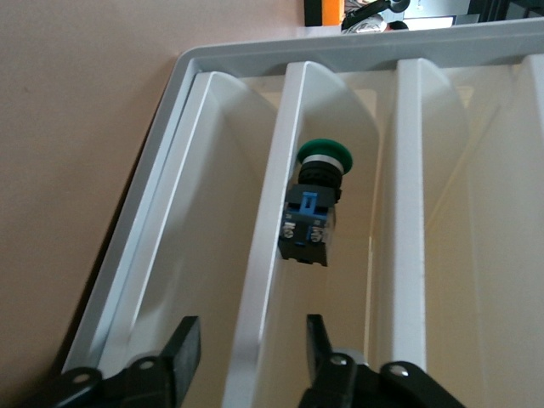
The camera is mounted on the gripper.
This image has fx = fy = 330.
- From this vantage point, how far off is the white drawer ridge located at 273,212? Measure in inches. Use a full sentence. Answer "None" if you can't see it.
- Measured from the camera, the white drawer ridge located at 273,212 is 6.8 inches away.
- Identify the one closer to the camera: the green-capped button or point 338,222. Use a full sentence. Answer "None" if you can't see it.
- Checking the green-capped button against point 338,222, the one with less depth is the green-capped button.
